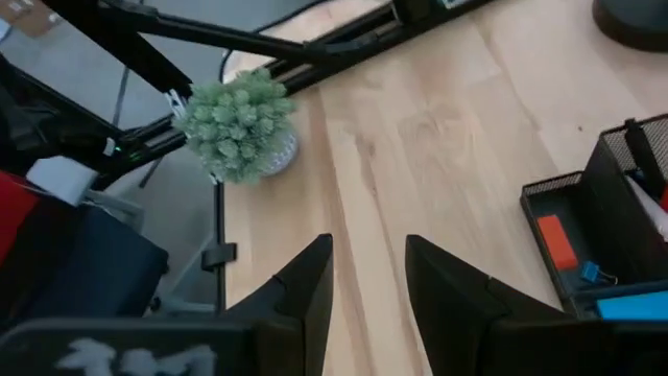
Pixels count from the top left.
**Question:** After a 30cm push forward along its pointing axis, is the end effector still shy of the orange-red eraser at pixel (555,242)?
**Answer:** no

**Question:** Left of the end effector or right of it, where's the orange-red eraser at pixel (555,242)?
**Answer:** Right, judging by the image.

